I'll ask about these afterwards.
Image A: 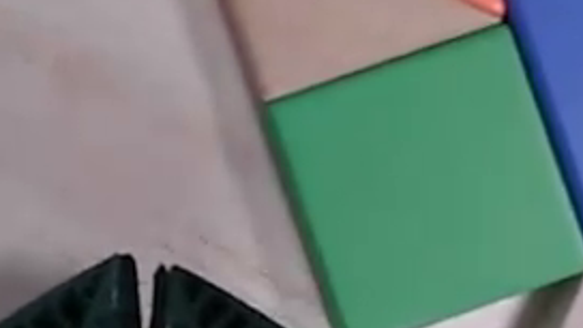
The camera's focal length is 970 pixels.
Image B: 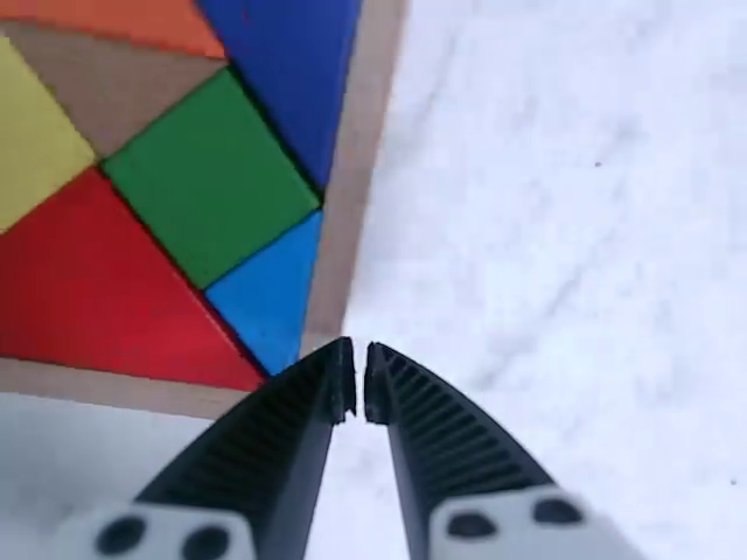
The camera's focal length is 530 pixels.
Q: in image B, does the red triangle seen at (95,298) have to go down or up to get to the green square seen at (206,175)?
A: Up.
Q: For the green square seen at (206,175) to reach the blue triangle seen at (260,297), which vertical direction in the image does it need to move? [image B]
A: Down.
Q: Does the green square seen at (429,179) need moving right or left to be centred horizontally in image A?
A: Left.
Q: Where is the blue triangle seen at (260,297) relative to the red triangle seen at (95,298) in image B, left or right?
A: Right.
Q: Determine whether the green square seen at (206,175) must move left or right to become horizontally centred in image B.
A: Right.
